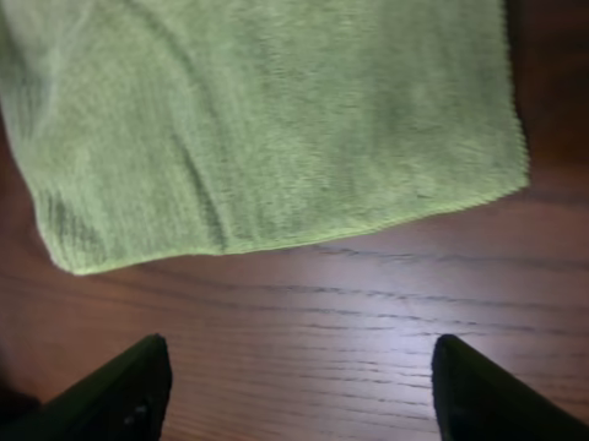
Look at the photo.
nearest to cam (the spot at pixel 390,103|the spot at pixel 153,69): spot at pixel 390,103
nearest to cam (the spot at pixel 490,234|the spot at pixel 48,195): spot at pixel 490,234
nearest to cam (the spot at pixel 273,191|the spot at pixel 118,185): spot at pixel 273,191
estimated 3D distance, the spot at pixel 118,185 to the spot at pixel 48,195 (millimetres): 68
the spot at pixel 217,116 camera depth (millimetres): 201
